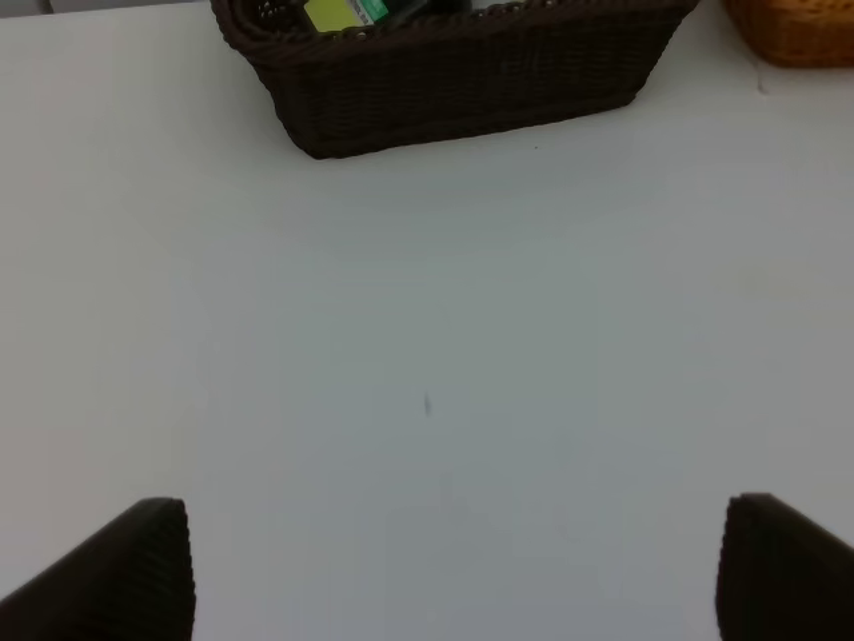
1. What's the remaining forward stroke to the dark basket seen at x=453, y=79?
a: 0.406 m
b: 1.357 m
c: 0.742 m
d: 0.222 m
a
2. I want to point straight at the dark basket seen at x=453, y=79. In my camera view, up or down?
a: up
b: down
a
